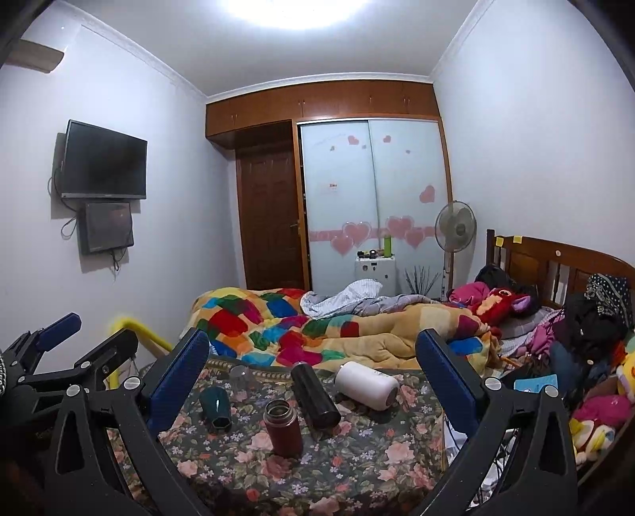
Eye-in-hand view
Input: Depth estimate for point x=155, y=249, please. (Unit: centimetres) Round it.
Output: Approximately 161 centimetres.
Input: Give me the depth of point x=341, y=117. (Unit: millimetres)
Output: About 2110 millimetres.
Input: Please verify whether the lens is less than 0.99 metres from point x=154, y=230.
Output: No
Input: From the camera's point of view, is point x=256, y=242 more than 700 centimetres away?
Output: No
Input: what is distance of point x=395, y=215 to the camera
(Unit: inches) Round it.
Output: About 88 inches from the camera.
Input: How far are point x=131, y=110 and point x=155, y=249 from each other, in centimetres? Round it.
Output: approx 109 centimetres
